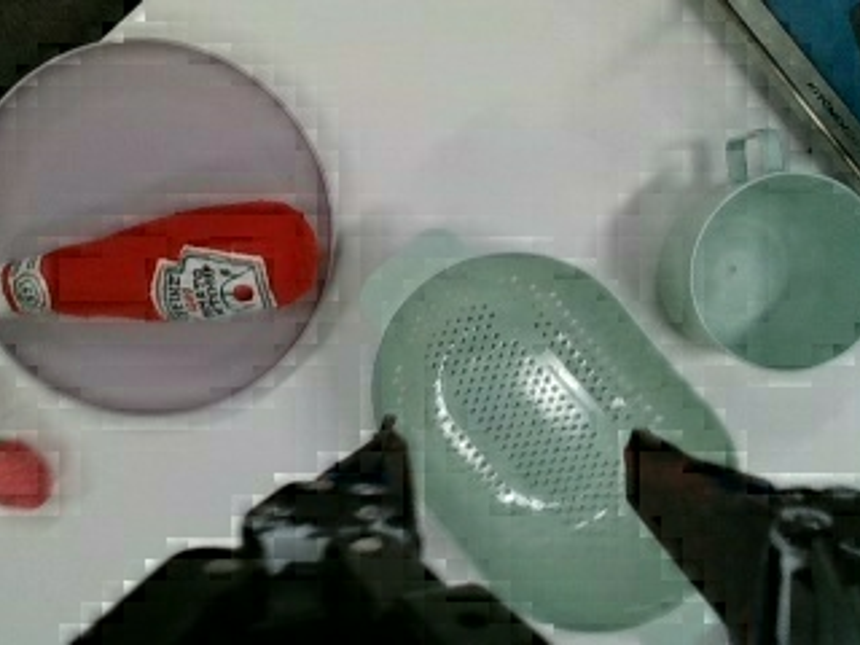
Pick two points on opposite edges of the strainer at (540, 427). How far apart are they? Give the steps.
Physical size: about 17.4 cm
Endpoints: (433, 512), (650, 340)
Size in pixels = sqrt((650 - 433)^2 + (512 - 340)^2) = 277 px
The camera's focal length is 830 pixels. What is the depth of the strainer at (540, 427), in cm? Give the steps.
Distance from the camera = focal length * physical size / size in pixels = 830 * 17.4 / 277 = 52.1 cm
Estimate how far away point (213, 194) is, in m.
0.557
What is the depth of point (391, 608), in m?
0.089
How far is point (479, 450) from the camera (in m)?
0.534
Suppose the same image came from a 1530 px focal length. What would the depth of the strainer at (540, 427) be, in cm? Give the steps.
Distance from the camera = focal length * physical size / size in pixels = 1530 * 17.4 / 277 = 96.1 cm
